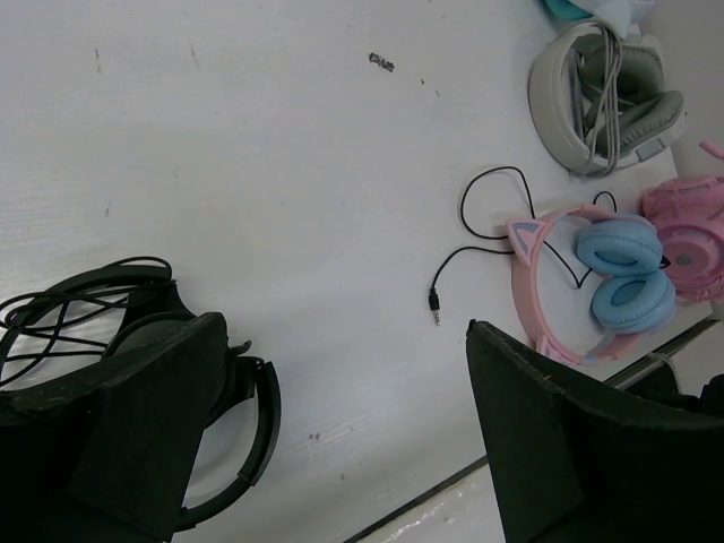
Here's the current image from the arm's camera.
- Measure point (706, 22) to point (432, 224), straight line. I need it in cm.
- approximately 60.4 centimeters
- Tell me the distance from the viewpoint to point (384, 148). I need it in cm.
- approximately 40.6 centimeters
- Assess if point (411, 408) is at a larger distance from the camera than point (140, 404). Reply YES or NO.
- YES
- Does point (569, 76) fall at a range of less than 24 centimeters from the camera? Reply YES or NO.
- NO
